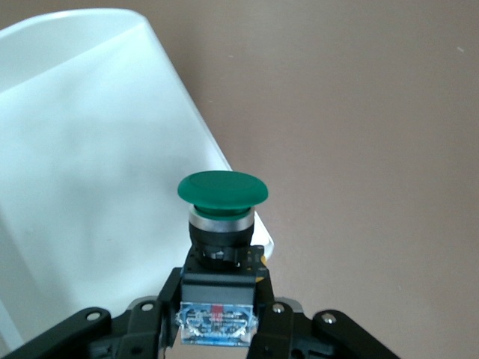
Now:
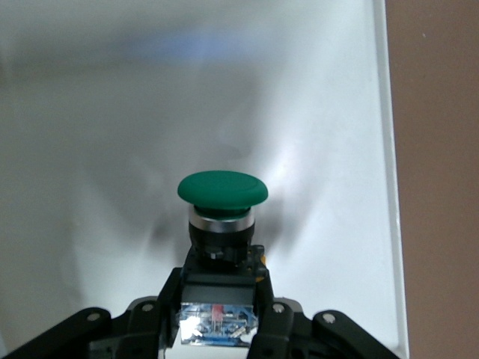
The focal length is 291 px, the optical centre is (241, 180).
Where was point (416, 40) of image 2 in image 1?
[226, 59]
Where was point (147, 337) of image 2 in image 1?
on the gripper
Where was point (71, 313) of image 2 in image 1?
[47, 306]
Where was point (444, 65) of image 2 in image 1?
[250, 67]
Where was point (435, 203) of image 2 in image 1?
[286, 152]
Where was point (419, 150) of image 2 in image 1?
[259, 122]
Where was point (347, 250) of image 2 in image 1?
hidden
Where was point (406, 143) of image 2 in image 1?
[248, 121]
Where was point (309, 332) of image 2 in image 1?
on the gripper
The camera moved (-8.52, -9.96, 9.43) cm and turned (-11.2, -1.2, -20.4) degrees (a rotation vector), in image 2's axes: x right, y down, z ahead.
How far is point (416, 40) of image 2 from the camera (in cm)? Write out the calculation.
Match in image 1: (226, 59)
Lens distortion: small
Corrected for the turn = (226, 59) rotated by (11.2, 1.2, 20.4) degrees = (289, -10)
Parallax in x = 289 - 416 = -127 px
Pixels from centre = 289 - 241 = 48 px
Depth = (focal length × move right - pixels from centre × move ahead) / parallax = (291 × (-8.52) - 48 × 9.43) / (-127) = (-2479.32 - 452.64) / (-127) = -2931.96 / (-127) = 23.1 cm
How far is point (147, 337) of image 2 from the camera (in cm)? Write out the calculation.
Match in image 1: it moves with the camera, so can't triangulate
Estimated depth ≈ 9.1 cm
